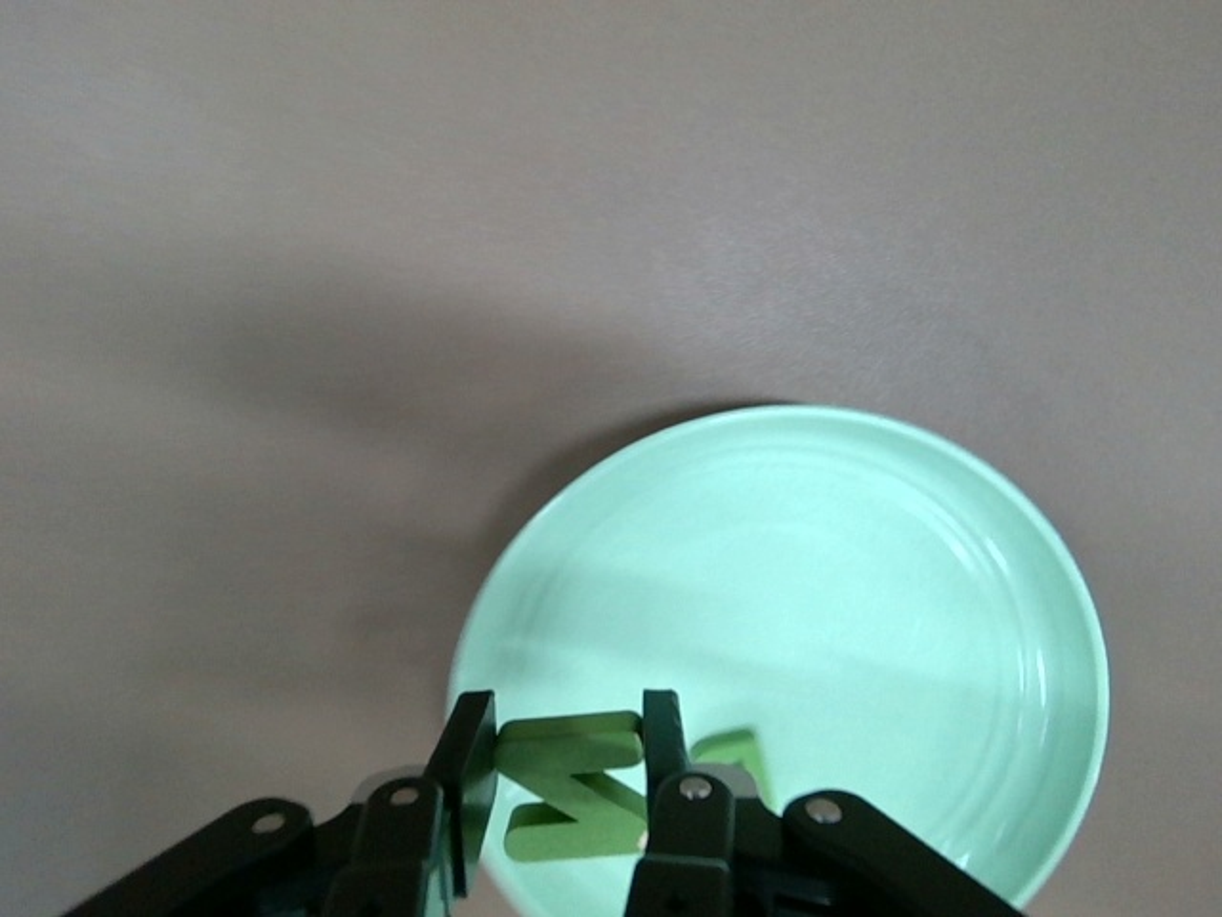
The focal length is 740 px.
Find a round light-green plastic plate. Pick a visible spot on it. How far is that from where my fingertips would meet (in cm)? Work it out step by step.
Where the fingertips would meet: pixel (566, 730), depth ≈ 16.4 cm
Round light-green plastic plate: pixel (846, 593), depth ≈ 23.7 cm
Forward = object depth - fingertip depth = 23.7 - 16.4 = 7.3 cm
Right of the fingertips ≈ 8.5 cm
Down from the fingertips ≈ -1.8 cm
Total distance = sqrt(forward^2 + right^2 + down^2) = sqrt(7.3^2 + 8.5^2 + (-1.8)^2) = 11.3 cm
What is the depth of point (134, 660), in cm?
24.3
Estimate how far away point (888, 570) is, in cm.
23.5
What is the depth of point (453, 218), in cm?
22.1
